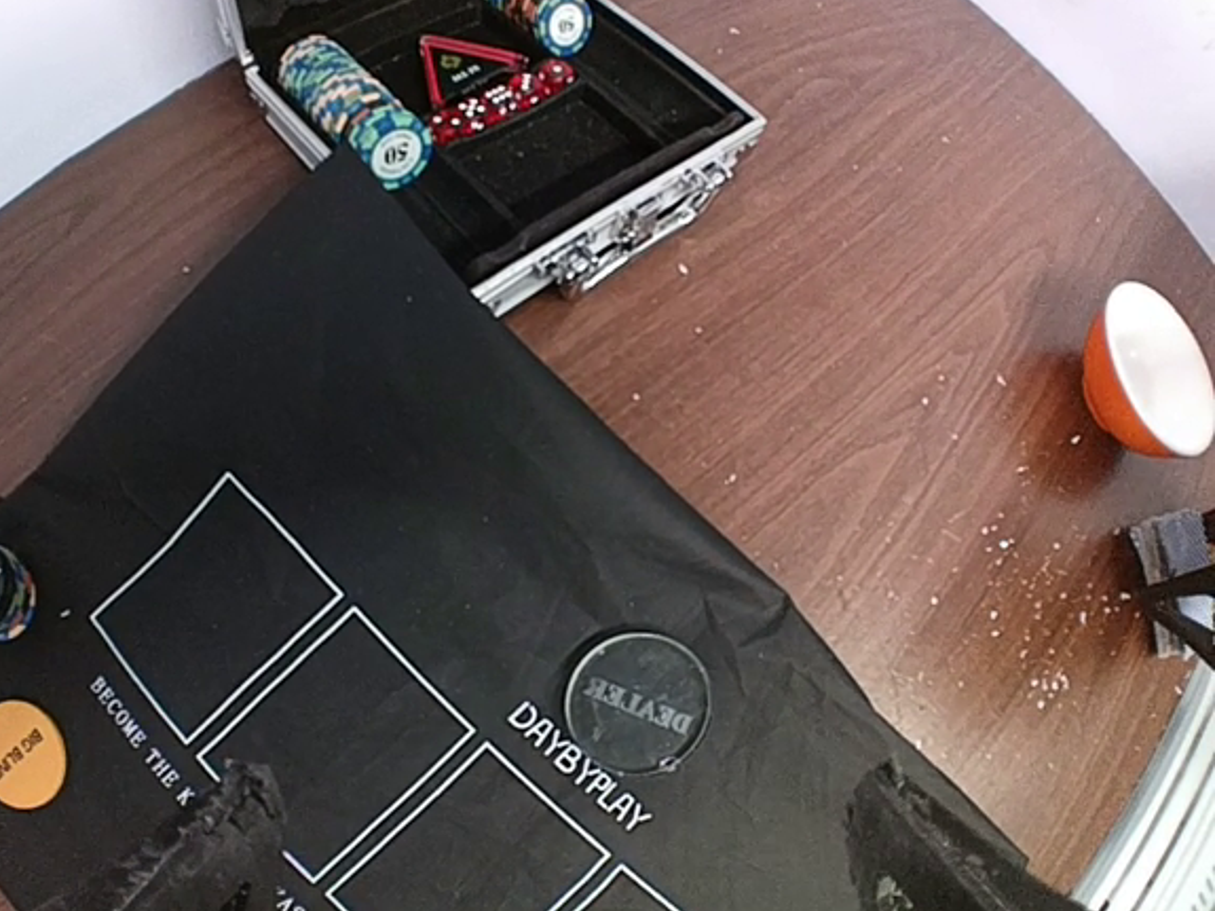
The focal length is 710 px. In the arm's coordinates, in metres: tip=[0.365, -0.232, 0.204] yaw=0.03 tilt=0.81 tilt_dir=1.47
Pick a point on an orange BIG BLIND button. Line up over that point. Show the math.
Orange BIG BLIND button: at (20, 745)
Going straight down, the gripper lands at: (508, 750)
Offset right in the image ~ -0.219 m
Offset up in the image ~ -0.021 m
Image right, in the arm's axes = (cos(yaw), sin(yaw)) = (cos(0.03), sin(0.03)) = (1.000, 0.030)
Image up, in the arm's axes = (-sin(yaw), cos(yaw)) = (-0.030, 1.000)
Move = offset right * image right + offset up * image up = -0.219 * (1.000, 0.030) + (-0.021) * (-0.030, 1.000) = (-0.218, -0.028) m
Target = tip + move = (0.365, -0.232) + (-0.218, -0.028) = (0.147, -0.260) m
Length of the move = sqrt((-0.218)**2 + (-0.028)**2) = 0.220 m
Lined up to begin with (within 0.02 m)? 0.220 >= 0.02, so no
